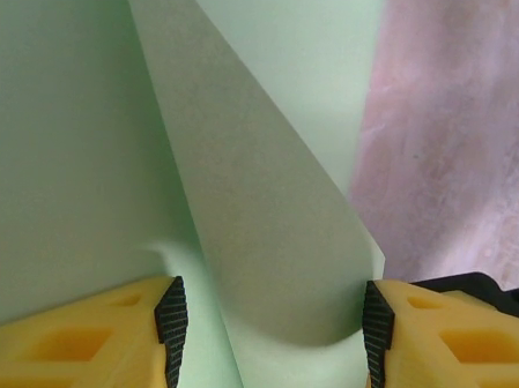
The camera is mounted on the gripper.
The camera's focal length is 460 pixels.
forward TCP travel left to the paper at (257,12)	0.028 m
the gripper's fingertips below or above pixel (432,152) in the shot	below
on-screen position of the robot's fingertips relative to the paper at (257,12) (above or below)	below
